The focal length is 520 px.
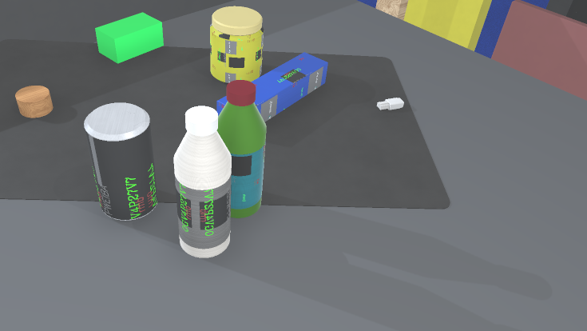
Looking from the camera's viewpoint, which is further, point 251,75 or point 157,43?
point 157,43

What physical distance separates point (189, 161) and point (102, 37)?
469 mm

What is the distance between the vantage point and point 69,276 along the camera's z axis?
0.529 metres

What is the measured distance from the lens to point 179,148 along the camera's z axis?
49.8 cm

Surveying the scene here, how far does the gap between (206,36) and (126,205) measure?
480 millimetres

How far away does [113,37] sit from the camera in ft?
2.734

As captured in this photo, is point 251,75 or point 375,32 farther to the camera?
point 375,32

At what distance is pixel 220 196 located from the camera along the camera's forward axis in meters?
0.516

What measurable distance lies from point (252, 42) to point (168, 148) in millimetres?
216

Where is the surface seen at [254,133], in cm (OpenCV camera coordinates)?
(-4.1, -3.3, 54.5)

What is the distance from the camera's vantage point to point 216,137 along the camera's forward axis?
0.488 m

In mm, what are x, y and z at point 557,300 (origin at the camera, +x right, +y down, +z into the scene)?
(283, 144, 565)

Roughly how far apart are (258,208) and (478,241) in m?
0.264

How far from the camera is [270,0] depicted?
111.2 centimetres

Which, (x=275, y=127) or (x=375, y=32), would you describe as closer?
(x=275, y=127)

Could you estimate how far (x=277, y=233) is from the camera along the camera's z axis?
0.602 m

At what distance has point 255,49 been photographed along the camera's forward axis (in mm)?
808
